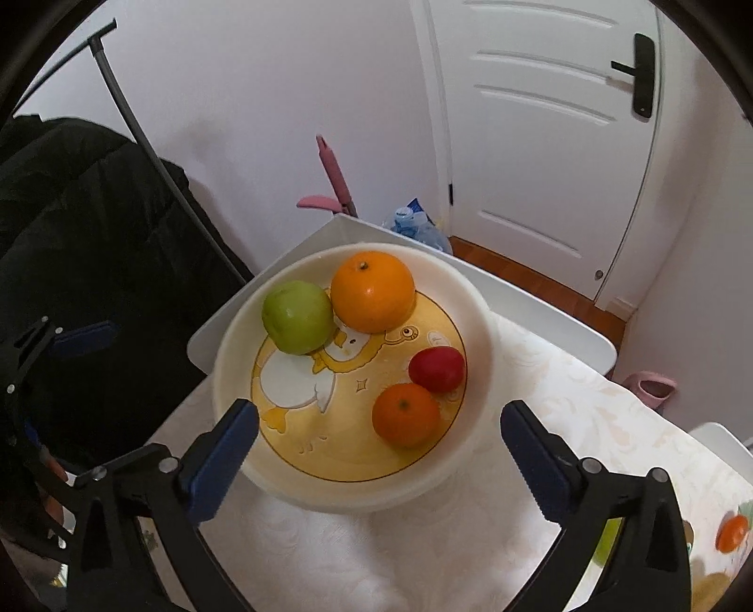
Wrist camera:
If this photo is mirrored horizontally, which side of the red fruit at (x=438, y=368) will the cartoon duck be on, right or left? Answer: right
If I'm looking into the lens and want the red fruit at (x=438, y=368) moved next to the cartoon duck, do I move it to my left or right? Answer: right
